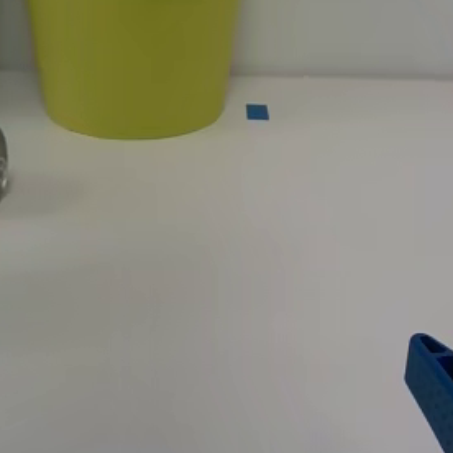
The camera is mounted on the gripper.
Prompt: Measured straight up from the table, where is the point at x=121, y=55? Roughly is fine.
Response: 7cm.

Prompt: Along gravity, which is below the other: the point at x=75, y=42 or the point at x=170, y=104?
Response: The point at x=170, y=104.

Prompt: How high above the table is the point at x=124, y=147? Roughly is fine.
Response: 0cm.

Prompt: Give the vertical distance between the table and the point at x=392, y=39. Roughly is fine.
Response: 4cm.

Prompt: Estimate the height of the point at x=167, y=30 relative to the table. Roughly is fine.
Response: 9cm.

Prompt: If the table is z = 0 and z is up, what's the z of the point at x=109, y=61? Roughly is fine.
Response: 6cm.

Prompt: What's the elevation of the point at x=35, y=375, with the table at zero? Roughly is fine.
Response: 0cm.

